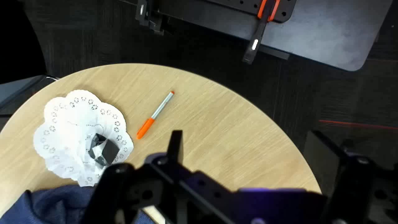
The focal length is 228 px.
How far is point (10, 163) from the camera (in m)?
0.57
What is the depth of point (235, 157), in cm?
51.5
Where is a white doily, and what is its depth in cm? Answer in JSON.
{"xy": [62, 124], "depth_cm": 52.4}
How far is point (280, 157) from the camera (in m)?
0.50
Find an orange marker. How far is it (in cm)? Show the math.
Position in the image: (154, 114)
Opposite edges: (136, 138), (172, 91)
Size in the image = √((172 - 136)² + (138 - 91)²) = 59 px
True size ≈ 13.6 cm
Distance from the camera = focal length × true size / size in the image = 228 × 13.6 / 59 = 52.6 cm
